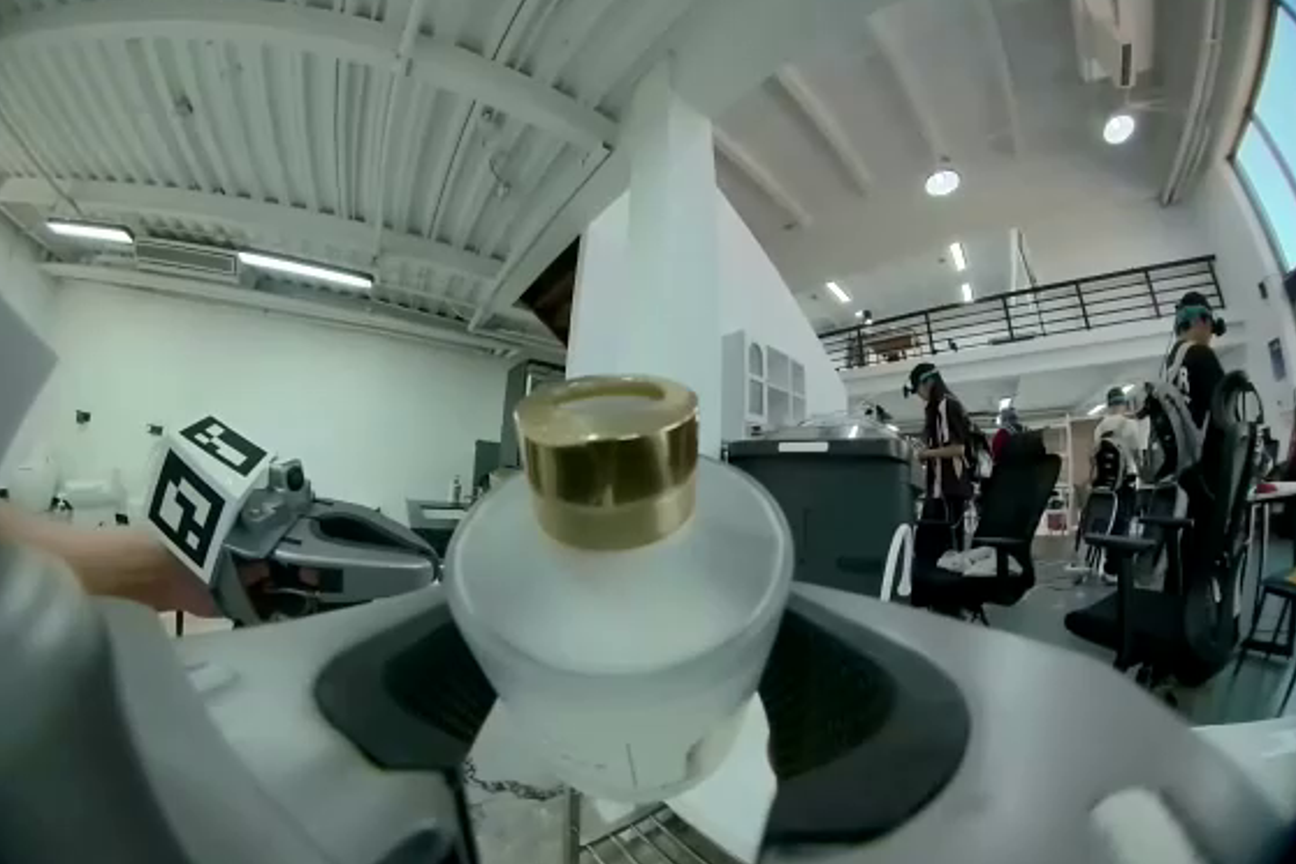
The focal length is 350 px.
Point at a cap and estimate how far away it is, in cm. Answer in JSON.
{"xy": [606, 459], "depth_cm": 6.2}
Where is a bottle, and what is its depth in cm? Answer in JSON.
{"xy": [613, 619], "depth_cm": 6.5}
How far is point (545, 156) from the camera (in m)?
1.48
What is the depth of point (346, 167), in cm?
137.3
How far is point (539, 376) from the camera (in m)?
2.27
